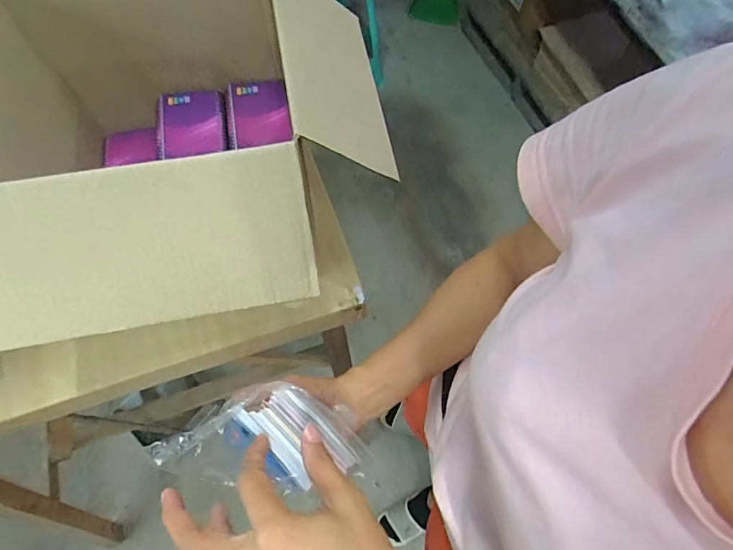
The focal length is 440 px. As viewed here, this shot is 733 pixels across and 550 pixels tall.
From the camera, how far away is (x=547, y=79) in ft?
6.655

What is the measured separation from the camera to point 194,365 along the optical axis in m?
0.629

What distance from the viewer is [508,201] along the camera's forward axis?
211.0 centimetres

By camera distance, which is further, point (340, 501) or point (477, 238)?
point (477, 238)

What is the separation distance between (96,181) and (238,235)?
121mm

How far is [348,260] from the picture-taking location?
66.9 centimetres

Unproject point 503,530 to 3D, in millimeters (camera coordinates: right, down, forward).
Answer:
(79, 147, 254)

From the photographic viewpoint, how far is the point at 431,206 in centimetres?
204.0

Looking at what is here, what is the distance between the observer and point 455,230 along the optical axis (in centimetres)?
210.4

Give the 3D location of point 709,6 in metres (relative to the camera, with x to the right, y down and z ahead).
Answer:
(0.828, -0.649, 1.064)

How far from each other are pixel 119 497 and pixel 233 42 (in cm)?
133.4

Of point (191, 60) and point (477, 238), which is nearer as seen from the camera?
point (191, 60)

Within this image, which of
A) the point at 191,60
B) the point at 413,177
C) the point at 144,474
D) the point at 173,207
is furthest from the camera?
the point at 413,177

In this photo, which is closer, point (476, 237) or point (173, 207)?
point (173, 207)

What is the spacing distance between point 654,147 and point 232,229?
313 mm

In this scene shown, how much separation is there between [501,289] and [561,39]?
1933mm

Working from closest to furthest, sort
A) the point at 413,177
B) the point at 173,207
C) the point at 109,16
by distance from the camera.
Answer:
1. the point at 173,207
2. the point at 109,16
3. the point at 413,177

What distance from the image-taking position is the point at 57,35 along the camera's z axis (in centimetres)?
54.7

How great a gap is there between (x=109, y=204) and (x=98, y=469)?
4.128 feet

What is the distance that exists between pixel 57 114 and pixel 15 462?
37.25 inches

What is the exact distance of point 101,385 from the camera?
1.952 ft

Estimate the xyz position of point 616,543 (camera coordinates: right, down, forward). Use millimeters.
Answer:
(112, 121, 198)

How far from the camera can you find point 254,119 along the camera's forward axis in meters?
0.641
